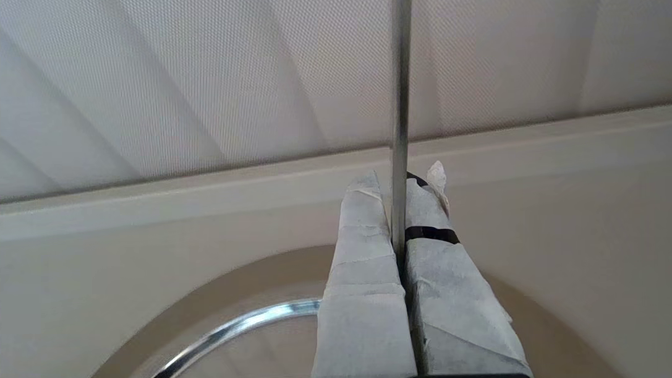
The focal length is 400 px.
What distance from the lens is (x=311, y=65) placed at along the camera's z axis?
0.768ft

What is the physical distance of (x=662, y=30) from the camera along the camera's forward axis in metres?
0.20

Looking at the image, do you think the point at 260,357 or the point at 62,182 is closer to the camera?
the point at 260,357

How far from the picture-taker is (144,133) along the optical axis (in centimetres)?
28.3

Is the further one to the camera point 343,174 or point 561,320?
point 343,174

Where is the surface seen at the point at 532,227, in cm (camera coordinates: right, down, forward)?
(11.4, 2.2, 22.3)

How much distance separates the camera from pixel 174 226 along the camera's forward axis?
0.31 meters

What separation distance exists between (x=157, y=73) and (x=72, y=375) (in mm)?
189

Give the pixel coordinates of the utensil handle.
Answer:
(400, 71)

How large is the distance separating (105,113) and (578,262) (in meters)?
0.30

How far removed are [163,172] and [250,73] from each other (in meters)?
0.12

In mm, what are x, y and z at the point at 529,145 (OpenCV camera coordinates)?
(119, -27, 238)

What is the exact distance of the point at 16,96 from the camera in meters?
0.27

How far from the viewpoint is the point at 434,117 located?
0.833ft

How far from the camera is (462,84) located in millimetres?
235

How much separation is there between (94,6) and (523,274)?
269 millimetres

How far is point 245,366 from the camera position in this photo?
0.22 metres
